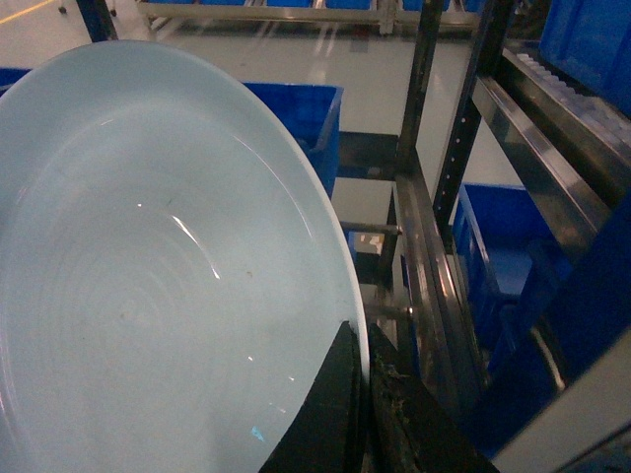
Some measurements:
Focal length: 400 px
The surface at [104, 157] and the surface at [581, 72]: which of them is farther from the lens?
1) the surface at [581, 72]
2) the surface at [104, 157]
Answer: 1) the surface at [581, 72]
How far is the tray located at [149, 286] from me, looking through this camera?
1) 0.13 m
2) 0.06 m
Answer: 1) 0.13 m
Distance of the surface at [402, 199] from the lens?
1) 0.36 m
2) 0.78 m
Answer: 2) 0.78 m
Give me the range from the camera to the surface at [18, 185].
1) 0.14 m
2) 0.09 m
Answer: 1) 0.14 m
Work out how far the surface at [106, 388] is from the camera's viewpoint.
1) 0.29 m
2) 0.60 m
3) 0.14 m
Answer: 3) 0.14 m
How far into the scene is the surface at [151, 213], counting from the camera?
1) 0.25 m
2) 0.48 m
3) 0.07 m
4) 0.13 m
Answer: 4) 0.13 m
